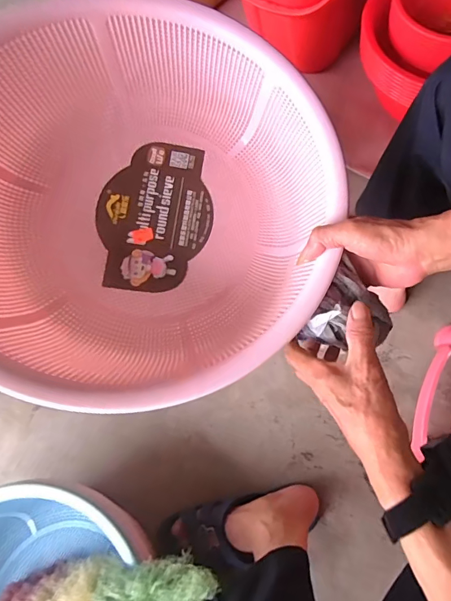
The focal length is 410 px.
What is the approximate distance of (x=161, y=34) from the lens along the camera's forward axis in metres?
0.44

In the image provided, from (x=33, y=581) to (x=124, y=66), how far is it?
74.7cm

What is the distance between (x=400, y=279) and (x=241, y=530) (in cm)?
46.0

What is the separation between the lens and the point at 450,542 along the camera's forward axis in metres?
0.29

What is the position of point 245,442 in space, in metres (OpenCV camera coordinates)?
(0.046, 0.250, 0.776)

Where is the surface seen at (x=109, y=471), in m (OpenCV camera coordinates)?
(-0.191, 0.296, 0.820)

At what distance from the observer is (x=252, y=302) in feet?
1.63

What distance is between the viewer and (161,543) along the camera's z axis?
0.73m

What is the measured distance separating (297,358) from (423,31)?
0.65 meters

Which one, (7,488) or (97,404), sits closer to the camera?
(97,404)

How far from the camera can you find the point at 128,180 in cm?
52.6

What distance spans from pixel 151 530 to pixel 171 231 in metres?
0.54

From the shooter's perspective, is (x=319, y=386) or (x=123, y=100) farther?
(x=123, y=100)

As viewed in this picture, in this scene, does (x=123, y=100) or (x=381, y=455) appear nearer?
(x=381, y=455)

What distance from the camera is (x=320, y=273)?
0.39 m

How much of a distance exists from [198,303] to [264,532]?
0.35 m

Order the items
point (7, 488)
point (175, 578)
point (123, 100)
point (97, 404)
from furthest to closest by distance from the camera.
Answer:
point (7, 488) → point (175, 578) → point (123, 100) → point (97, 404)

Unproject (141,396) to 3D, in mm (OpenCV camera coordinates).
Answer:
(-65, 78, 379)

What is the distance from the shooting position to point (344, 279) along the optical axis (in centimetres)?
40.6

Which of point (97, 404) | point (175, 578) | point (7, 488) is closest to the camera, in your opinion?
point (97, 404)

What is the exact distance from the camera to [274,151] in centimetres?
48.7

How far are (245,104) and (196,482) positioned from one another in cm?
63.6

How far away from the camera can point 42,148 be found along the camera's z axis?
20.17 inches
